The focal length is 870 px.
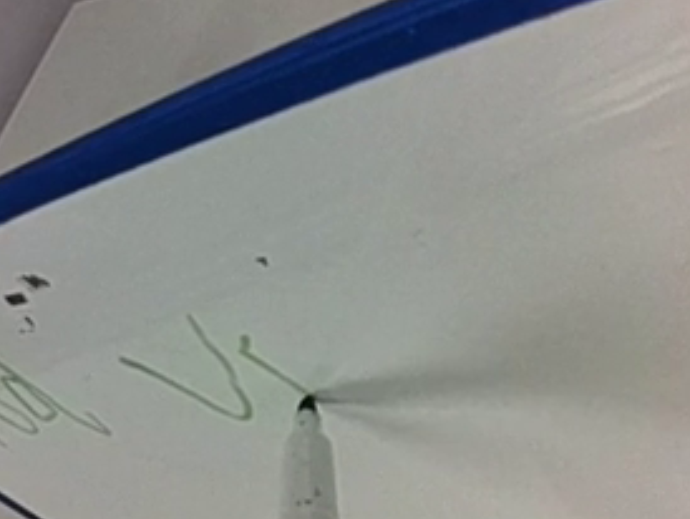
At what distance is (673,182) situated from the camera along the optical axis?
0.089 m

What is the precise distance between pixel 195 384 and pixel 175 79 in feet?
1.536

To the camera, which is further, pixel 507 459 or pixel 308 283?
pixel 507 459

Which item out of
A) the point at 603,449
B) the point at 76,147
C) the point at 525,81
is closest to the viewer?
the point at 525,81

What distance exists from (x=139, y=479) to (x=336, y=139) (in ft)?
0.476

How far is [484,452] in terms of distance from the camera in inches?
6.00

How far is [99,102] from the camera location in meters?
0.654

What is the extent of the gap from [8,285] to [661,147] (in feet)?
0.373

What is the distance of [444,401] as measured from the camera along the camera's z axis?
0.461 feet

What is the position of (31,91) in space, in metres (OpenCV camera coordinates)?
(-0.291, -0.155, 0.760)

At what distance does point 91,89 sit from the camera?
0.672 meters

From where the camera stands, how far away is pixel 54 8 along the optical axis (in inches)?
31.63

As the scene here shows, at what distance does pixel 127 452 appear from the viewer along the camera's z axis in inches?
7.84

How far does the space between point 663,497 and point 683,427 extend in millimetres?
28

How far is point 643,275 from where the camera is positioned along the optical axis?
103 millimetres

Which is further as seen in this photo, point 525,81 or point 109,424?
point 109,424

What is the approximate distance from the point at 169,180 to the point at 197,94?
0.053 feet

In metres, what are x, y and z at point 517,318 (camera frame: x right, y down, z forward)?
(0.023, 0.008, 0.116)

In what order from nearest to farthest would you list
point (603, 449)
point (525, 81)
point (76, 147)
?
point (525, 81) → point (76, 147) → point (603, 449)

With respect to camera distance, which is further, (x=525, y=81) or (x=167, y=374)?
(x=167, y=374)

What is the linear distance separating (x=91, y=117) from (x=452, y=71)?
60.6 cm

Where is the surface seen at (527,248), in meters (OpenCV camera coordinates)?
(0.022, -0.001, 0.104)

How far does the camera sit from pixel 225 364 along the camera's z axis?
0.150m
